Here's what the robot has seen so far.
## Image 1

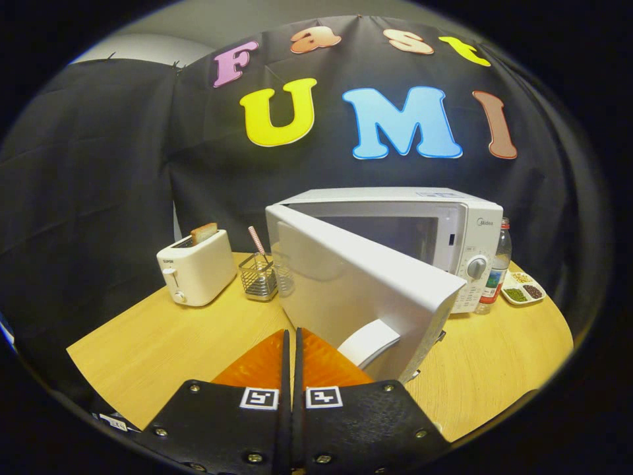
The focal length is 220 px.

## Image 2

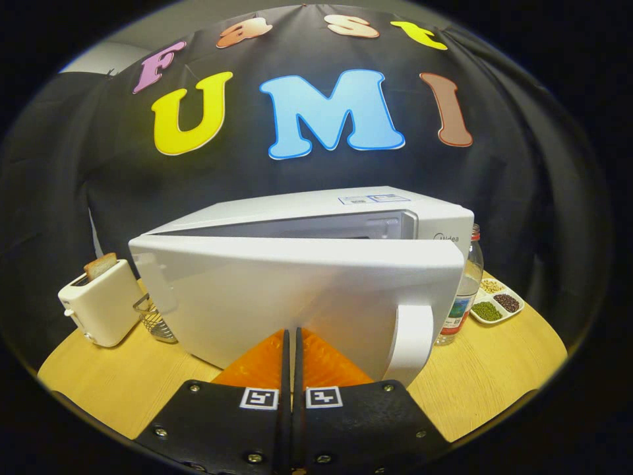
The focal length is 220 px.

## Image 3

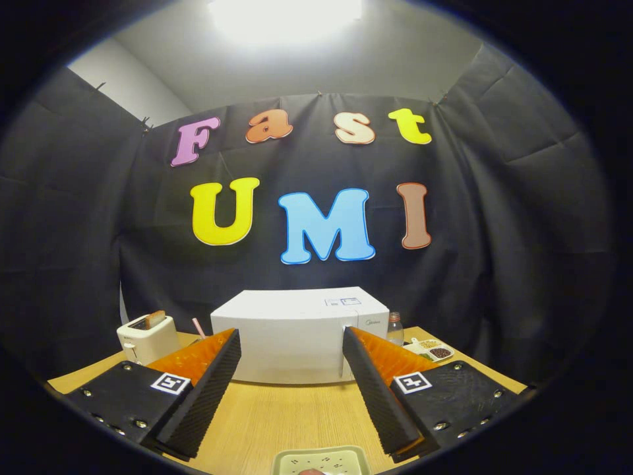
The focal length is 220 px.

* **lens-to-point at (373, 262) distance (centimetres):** 78.1
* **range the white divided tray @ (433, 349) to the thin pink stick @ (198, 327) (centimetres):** 75.4
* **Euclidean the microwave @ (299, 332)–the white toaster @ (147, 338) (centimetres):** 39.7
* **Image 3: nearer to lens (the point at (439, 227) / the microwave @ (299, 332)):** microwave @ (299, 332)
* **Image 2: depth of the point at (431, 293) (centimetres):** 10.8
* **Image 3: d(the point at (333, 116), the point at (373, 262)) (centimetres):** 77.7
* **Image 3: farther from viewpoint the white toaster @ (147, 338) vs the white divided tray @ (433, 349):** white divided tray
